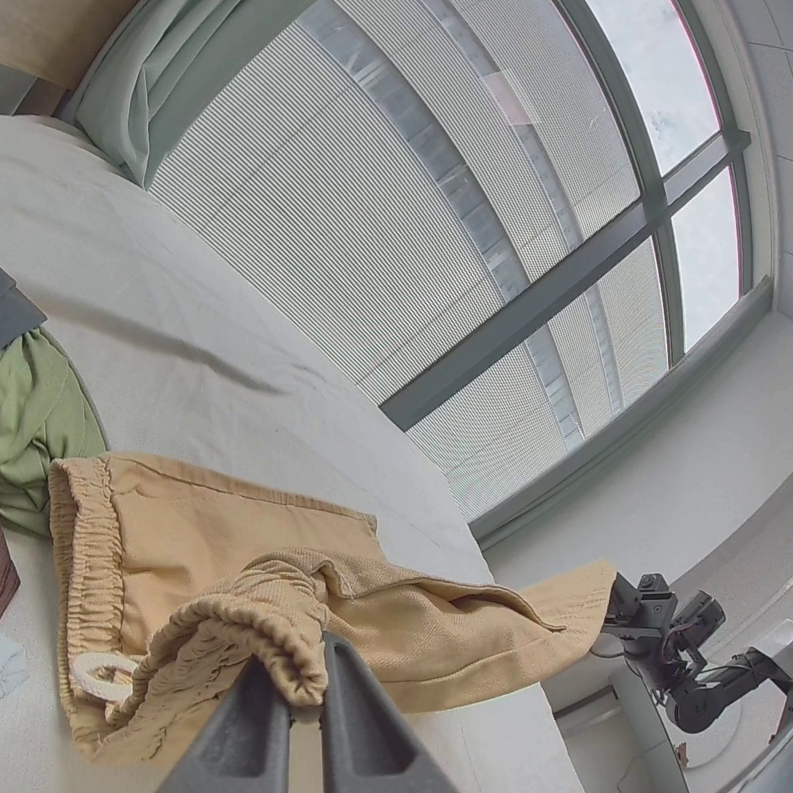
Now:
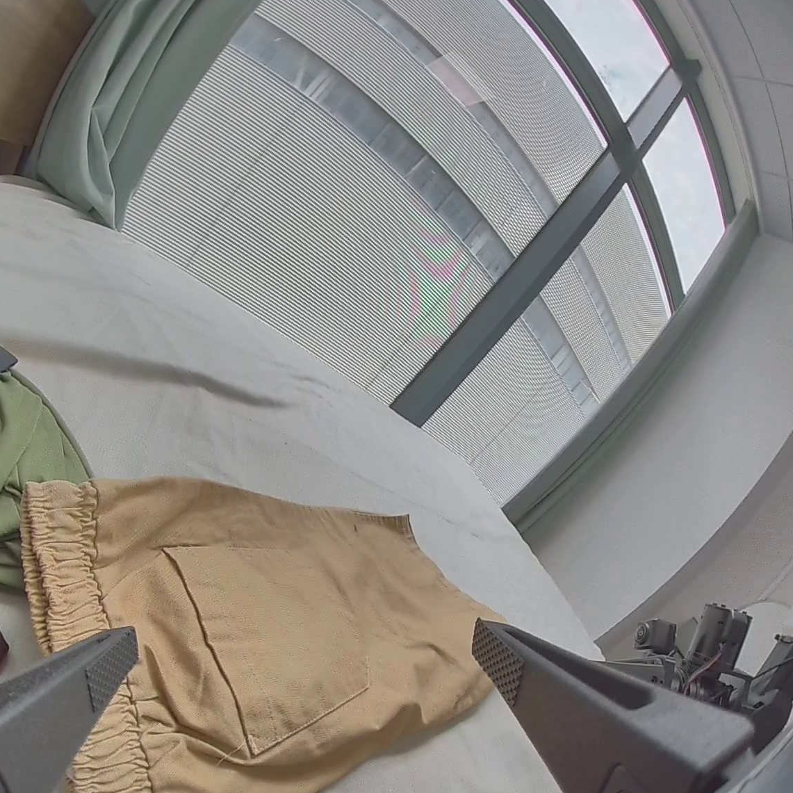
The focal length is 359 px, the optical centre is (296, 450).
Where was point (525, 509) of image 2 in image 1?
[494, 526]
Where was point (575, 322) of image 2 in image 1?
[576, 356]
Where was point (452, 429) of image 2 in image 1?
[436, 438]
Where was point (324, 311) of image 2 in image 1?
[334, 301]
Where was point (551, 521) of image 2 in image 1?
[517, 541]
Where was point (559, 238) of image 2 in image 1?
[577, 272]
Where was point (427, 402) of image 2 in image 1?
[416, 407]
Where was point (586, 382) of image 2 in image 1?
[575, 416]
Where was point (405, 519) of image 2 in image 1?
[373, 519]
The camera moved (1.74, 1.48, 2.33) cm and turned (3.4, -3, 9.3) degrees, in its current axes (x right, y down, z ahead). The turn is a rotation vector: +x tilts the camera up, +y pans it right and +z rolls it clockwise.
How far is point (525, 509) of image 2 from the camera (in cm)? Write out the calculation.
Same point in image 1: (494, 526)
Lens distortion: too large to triangulate
Depth by eye ≈ 183.0 cm
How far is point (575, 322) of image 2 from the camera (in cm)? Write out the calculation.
Same point in image 1: (576, 356)
Lens distortion: too large to triangulate
Depth by eye ≈ 132.0 cm
